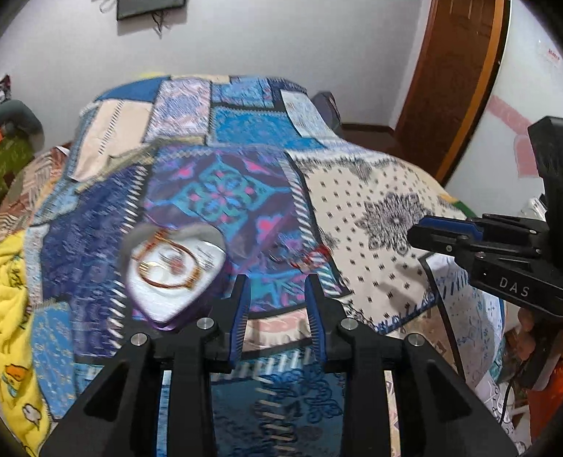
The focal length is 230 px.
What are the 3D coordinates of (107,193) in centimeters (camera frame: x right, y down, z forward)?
(-21.5, -4.3, 21.5)

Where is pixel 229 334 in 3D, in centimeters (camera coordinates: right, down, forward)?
(-1.9, 3.9, 7.5)

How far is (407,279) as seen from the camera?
0.675ft

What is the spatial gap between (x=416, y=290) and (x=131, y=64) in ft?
5.006

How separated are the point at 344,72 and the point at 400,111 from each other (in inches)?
29.55

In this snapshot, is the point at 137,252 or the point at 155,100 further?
the point at 155,100

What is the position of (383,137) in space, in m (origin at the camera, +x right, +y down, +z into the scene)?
(0.974, -0.864, 1.857)

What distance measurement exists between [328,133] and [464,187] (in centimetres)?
87.4

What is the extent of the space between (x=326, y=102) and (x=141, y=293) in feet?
5.139

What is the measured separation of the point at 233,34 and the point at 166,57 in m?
0.413

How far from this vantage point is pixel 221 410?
0.111 metres

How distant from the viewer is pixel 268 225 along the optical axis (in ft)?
0.782

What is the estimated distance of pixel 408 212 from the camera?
25.6cm

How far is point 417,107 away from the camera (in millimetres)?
1504

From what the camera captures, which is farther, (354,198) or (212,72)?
(212,72)

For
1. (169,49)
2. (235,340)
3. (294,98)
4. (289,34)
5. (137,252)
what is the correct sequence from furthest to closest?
(289,34) → (169,49) → (294,98) → (137,252) → (235,340)

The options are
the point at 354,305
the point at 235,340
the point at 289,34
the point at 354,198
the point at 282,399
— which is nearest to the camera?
the point at 235,340

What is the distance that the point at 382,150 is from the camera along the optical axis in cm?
169.2

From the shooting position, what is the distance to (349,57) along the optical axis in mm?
1246

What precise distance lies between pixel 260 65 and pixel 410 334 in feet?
5.000

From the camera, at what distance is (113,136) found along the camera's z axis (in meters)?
0.388

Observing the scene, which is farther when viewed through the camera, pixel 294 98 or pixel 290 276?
pixel 294 98

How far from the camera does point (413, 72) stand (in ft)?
4.516
